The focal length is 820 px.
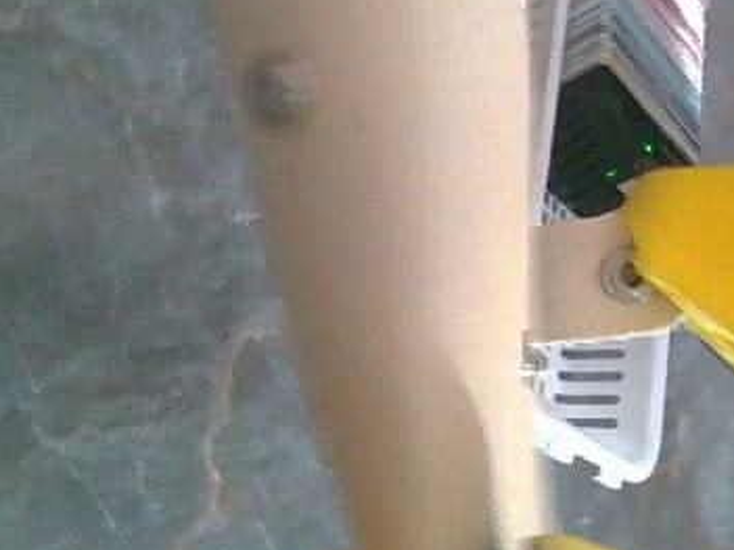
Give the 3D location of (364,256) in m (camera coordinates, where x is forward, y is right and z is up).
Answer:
(0.068, 0.000, 0.002)

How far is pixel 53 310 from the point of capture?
18.4cm

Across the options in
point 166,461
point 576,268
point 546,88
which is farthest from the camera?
point 546,88

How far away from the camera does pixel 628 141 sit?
0.307 metres

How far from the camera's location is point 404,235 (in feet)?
0.224

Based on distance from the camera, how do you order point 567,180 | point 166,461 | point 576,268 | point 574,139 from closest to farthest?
point 576,268 < point 166,461 < point 574,139 < point 567,180

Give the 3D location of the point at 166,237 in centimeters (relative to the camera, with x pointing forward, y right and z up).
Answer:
(20.6, -4.8, 0.9)

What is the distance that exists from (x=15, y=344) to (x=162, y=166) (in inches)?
2.20

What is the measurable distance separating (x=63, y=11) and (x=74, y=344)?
0.076 m

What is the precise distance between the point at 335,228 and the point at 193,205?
15.2 centimetres

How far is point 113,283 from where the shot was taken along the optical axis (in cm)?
19.5

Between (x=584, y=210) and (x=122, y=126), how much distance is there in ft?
0.704

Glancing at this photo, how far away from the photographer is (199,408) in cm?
20.7

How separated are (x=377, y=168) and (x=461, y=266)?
0.042ft

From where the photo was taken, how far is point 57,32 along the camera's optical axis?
7.58 inches

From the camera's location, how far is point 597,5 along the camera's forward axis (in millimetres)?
284

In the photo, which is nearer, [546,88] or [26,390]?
[26,390]

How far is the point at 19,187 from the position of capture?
0.182 metres

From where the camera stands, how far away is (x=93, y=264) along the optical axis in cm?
19.1

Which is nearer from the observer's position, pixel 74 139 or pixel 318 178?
pixel 318 178

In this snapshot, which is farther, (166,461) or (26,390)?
(166,461)

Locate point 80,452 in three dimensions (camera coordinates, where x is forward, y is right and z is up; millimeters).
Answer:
(184, -61, -38)

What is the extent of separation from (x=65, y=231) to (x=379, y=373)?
13.3 centimetres
